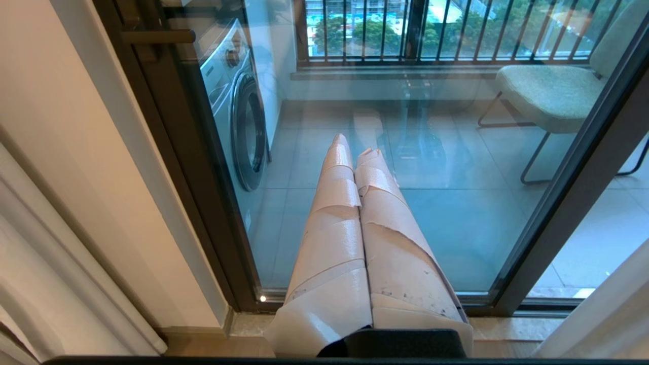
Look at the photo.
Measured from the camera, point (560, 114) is 690 millimetres away.
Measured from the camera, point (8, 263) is 639 millimetres away.
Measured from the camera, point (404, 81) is 665 millimetres away.
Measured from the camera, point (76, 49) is 491 millimetres away.
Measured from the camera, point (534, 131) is 721 millimetres away.
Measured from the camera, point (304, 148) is 795 millimetres away.
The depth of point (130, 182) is 670 millimetres.
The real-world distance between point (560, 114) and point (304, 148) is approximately 561 millimetres.
